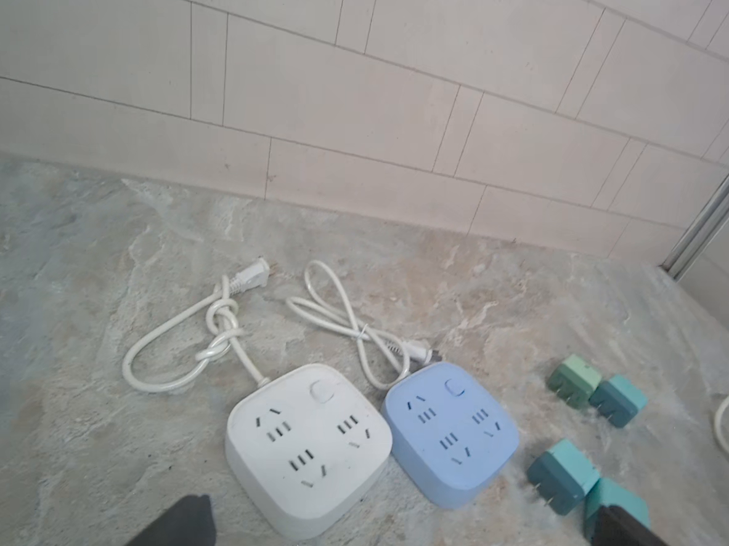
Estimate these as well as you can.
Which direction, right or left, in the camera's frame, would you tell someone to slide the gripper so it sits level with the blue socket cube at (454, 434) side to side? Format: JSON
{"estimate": "right"}
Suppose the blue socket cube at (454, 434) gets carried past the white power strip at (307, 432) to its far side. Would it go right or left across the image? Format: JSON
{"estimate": "left"}
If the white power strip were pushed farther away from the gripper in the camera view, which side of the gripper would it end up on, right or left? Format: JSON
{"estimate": "left"}
